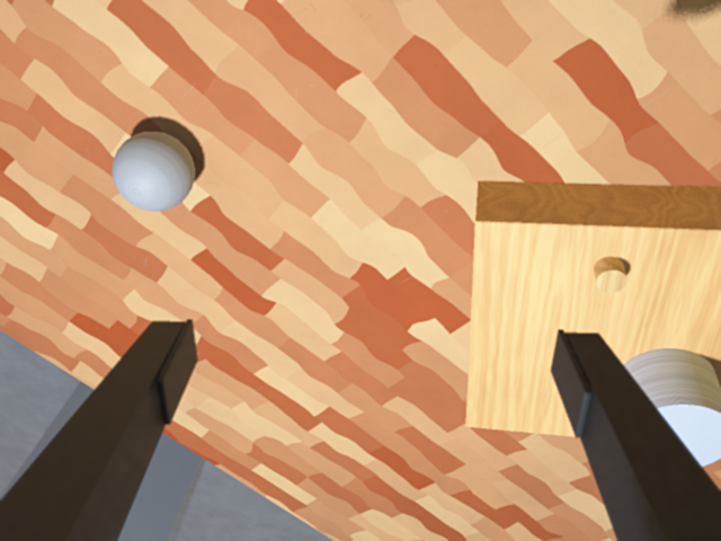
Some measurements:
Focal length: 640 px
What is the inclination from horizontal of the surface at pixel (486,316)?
0 deg
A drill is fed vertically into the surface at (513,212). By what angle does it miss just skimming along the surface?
0 deg
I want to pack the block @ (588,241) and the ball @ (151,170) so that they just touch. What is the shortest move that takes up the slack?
14.2 centimeters
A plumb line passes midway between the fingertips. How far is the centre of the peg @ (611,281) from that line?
11.8 centimeters
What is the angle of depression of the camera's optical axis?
51 deg
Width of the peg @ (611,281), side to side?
1.3 centimeters
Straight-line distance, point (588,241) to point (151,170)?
20.5 centimeters
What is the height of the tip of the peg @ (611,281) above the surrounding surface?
1.0 centimeters
